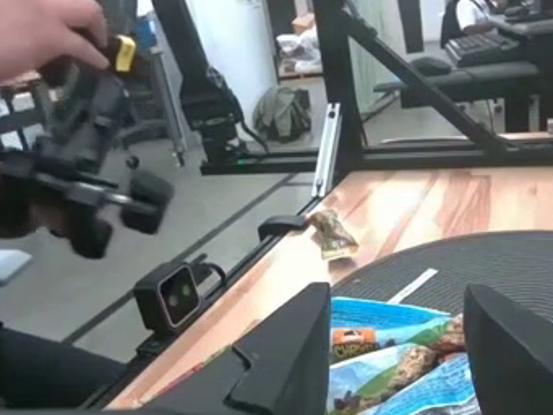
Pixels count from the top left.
- Measure the surface at x=73, y=138 to the surface at x=132, y=188, straight line. Reply in plain English.
- The distance is about 5.6 cm.
- camera to the surface at x=441, y=410 distance pls
Reply in plain English.
- Roughly 28.6 cm from the viewpoint.
- distance from camera to the surface at x=364, y=310? Reply in plain English.
- Looks like 38.6 cm.
- Find the depth of the surface at x=73, y=138. Reply in plain English.
- Looks like 40.6 cm.
- Are the camera and the surface at x=117, y=81 separated by more than 70 cm? Return a boolean.
- false
